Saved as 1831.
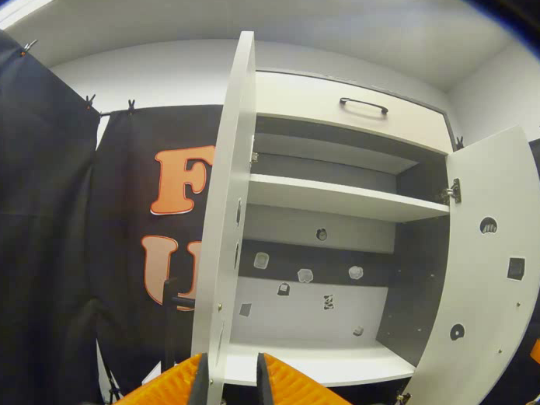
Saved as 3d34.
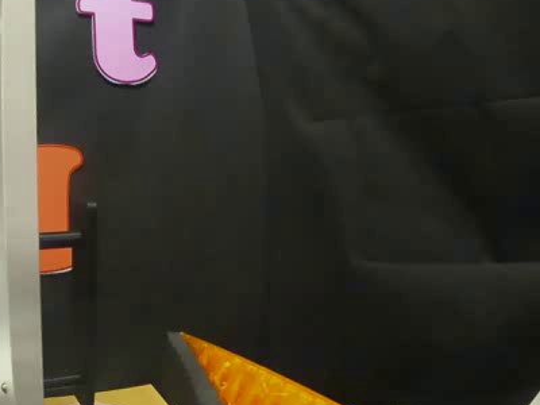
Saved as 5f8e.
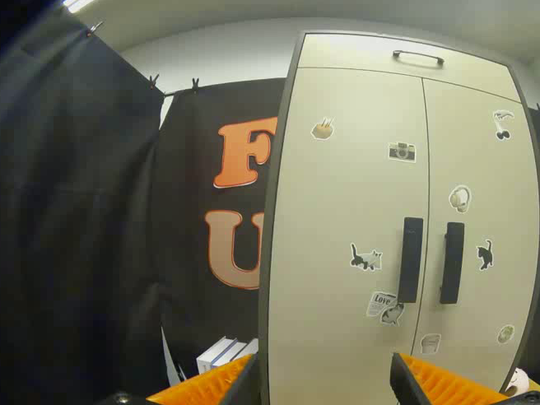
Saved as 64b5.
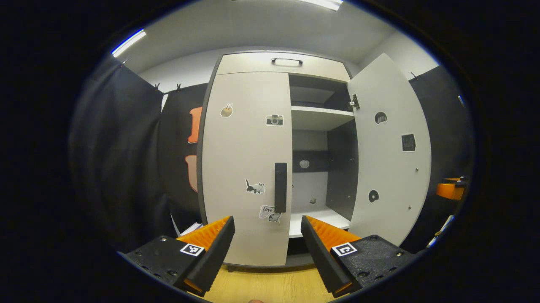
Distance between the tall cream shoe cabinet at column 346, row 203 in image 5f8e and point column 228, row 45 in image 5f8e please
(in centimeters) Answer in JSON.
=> {"value_cm": 136.4}
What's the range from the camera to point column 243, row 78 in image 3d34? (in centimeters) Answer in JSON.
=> {"value_cm": 100.0}
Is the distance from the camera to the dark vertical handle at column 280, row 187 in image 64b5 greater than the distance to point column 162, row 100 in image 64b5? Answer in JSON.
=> {"value": false}
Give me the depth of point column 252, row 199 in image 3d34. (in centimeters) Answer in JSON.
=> {"value_cm": 101.8}
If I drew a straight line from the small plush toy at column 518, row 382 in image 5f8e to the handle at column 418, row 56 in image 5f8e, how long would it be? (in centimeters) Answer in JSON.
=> {"value_cm": 99.9}
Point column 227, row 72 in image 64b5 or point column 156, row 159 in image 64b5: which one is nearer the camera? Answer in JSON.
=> {"value": "point column 227, row 72 in image 64b5"}
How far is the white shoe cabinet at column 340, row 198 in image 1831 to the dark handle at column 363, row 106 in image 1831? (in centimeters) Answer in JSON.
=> {"value_cm": 25.3}
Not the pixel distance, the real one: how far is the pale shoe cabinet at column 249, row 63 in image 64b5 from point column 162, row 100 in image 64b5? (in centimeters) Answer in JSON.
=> {"value_cm": 100.8}
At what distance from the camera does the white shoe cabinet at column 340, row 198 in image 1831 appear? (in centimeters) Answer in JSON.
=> {"value_cm": 50.1}
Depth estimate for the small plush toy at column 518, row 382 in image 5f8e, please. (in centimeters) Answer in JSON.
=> {"value_cm": 29.0}
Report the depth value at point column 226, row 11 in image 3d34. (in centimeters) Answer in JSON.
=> {"value_cm": 97.8}
